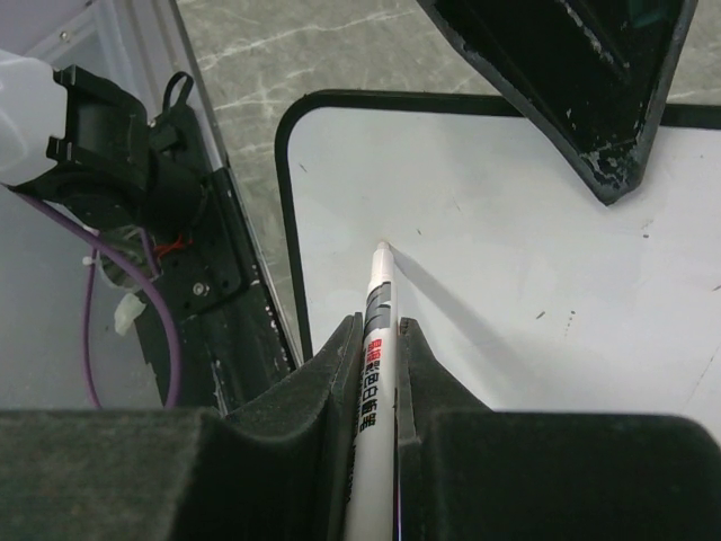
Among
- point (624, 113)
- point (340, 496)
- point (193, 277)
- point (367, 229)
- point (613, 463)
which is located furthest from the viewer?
point (193, 277)

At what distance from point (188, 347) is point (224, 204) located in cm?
12.4

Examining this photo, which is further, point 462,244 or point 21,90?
point 21,90

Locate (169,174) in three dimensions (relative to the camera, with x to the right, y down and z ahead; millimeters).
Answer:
(-148, -75, 392)

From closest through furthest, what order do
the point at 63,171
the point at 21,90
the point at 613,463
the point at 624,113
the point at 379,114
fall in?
the point at 613,463 < the point at 624,113 < the point at 379,114 < the point at 21,90 < the point at 63,171

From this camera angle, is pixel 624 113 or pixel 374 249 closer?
pixel 624 113

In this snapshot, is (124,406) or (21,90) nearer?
(21,90)

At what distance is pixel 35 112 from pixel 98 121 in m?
0.04

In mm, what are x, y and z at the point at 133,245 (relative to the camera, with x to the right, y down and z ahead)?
(-200, -23, 449)

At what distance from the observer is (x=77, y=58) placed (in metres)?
0.55

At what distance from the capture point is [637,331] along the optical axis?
0.17m

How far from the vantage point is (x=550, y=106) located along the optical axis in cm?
12.8

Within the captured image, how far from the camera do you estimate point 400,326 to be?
0.441 ft

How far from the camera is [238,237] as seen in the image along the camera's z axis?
16.50 inches

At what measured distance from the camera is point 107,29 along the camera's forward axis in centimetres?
54.3

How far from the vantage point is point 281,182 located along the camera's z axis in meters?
0.19

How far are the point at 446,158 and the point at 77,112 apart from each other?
0.839ft

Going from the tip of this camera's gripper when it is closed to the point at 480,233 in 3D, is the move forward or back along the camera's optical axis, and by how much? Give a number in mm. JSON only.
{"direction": "forward", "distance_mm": 26}

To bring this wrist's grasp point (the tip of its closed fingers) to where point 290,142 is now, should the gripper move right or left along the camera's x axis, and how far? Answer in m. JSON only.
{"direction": "left", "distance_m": 0.033}

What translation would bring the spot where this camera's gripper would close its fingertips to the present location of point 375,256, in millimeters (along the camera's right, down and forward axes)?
(-1, -23, 27)

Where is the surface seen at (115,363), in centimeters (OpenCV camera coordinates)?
(-21.4, 8.2, 44.7)

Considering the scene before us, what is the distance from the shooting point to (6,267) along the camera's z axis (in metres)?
0.53

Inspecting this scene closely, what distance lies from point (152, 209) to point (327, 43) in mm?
206

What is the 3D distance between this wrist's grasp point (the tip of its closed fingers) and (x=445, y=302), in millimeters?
45

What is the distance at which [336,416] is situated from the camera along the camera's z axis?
83mm

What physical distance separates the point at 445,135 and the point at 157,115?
0.40 m

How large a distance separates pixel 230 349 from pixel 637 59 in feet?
1.17
